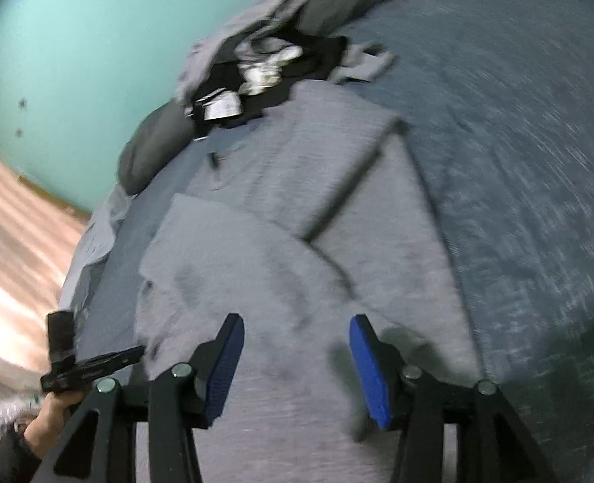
**Question:** In this picture, how far from the camera is the spot at (x=411, y=389)? Answer in a sentence.
**Answer:** The spot at (x=411, y=389) sits 66 millimeters from the camera.

**Question:** Okay, the spot at (x=257, y=240) versus the spot at (x=200, y=66): which one's closer to the camera? Answer in a sentence.
**Answer:** Depth-wise, of the spot at (x=257, y=240) and the spot at (x=200, y=66), the nearer is the spot at (x=257, y=240).

**Question:** Estimate the camera's range to the spot at (x=162, y=280). Answer in a sentence.
**Answer:** The estimated depth of the spot at (x=162, y=280) from the camera is 372 millimeters.

**Question:** At what distance from the camera does the spot at (x=443, y=313) appear? Answer in a sentence.
**Answer:** From where the picture was taken, the spot at (x=443, y=313) is about 130 millimeters away.

**Question:** From the camera's point of view, is the spot at (x=259, y=401) or the spot at (x=113, y=122) farther away? Answer in a sentence.
**Answer:** Comparing the spot at (x=113, y=122) with the spot at (x=259, y=401), the object at greater depth is the spot at (x=113, y=122).

**Question:** The spot at (x=443, y=313) to the spot at (x=200, y=66), how far? Answer in a sentence.
**Answer:** A straight line from the spot at (x=443, y=313) to the spot at (x=200, y=66) would be 858 millimeters long.

